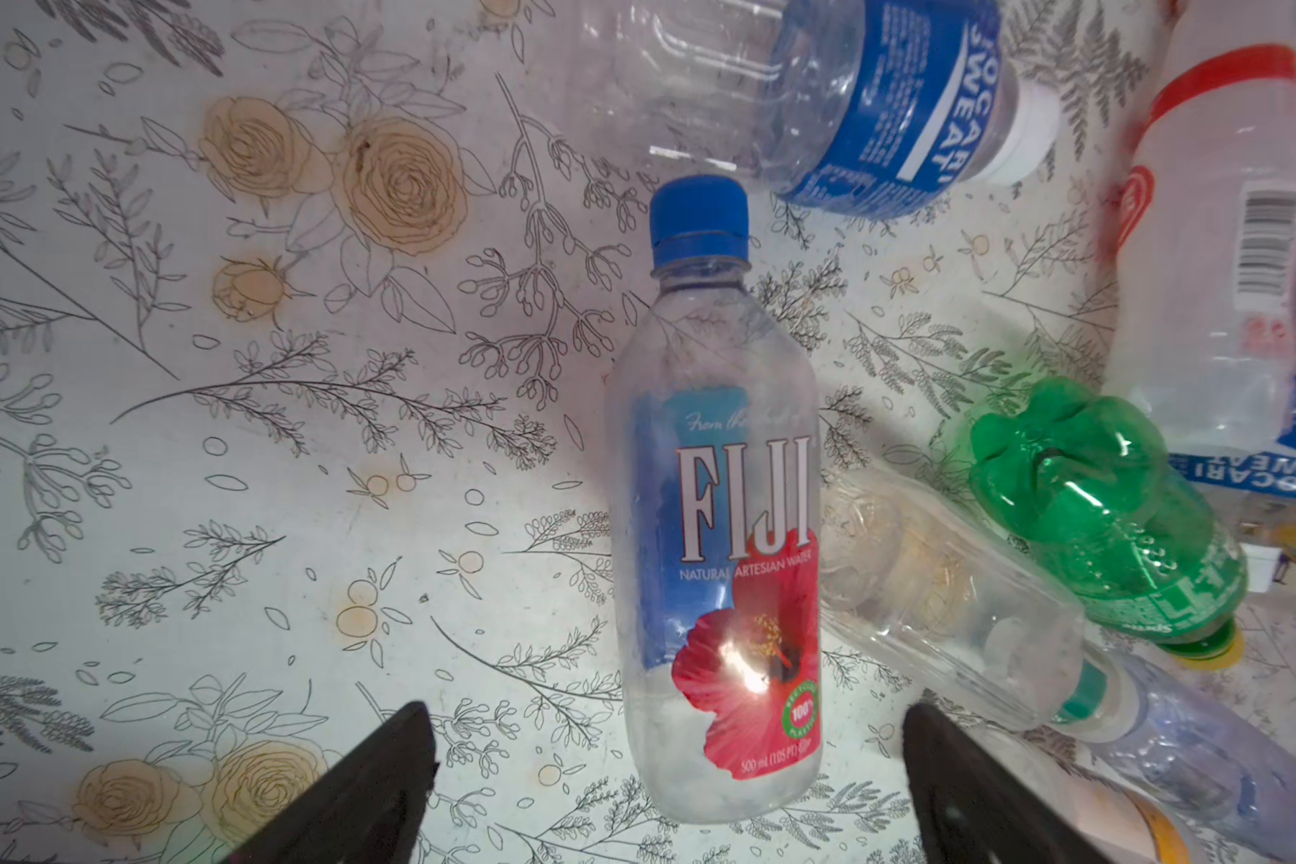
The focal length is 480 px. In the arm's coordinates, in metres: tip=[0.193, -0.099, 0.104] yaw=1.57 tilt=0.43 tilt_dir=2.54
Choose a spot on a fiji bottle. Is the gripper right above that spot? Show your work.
Fiji bottle: pixel (717, 523)
Spot straight below the gripper: (602, 562)
Gap right in the picture ≈ 0.022 m
Gap up in the picture ≈ 0.030 m
Picture right, in the arm's axes = (cos(yaw), sin(yaw)) = (cos(1.57), sin(1.57)) = (0.001, 1.000)
Picture up, in the arm's axes = (-sin(yaw), cos(yaw)) = (-1.000, 0.001)
Move = gap right · picture right + gap up · picture up = 0.022 · (0.001, 1.000) + 0.030 · (-1.000, 0.001) = (-0.030, 0.022) m
Goal = tip + move = (0.193, -0.099) + (-0.030, 0.022) = (0.163, -0.077) m
Length of the move = √((-0.030)² + 0.022²) = 0.037 m
Lined up (within 0.02 m)? 0.037 ≥ 0.02, so no
